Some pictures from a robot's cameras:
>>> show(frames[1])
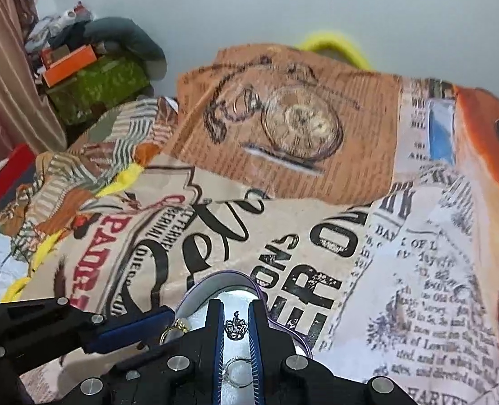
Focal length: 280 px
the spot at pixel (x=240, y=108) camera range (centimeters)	41
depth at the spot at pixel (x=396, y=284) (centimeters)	19
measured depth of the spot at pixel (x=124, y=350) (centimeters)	19
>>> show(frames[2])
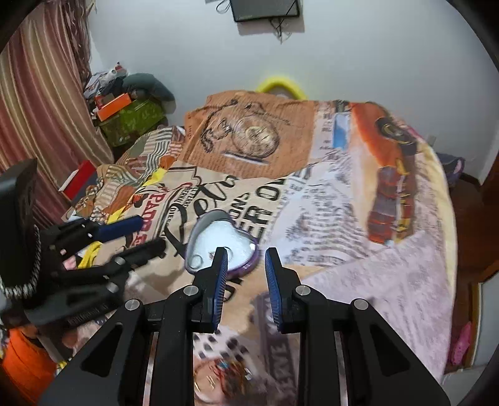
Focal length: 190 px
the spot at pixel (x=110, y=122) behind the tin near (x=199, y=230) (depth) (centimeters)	89
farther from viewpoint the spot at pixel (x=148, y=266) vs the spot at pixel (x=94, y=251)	spot at pixel (x=94, y=251)
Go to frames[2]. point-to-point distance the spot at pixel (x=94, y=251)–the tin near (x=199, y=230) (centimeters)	49
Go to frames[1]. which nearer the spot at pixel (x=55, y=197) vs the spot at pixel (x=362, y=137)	spot at pixel (x=362, y=137)
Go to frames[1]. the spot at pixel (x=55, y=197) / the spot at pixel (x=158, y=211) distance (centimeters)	56
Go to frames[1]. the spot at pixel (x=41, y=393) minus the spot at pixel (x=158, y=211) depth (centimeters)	-14
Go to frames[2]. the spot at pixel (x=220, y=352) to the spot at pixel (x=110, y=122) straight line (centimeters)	167
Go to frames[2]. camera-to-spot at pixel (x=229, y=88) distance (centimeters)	122
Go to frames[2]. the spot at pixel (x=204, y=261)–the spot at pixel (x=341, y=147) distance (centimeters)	44
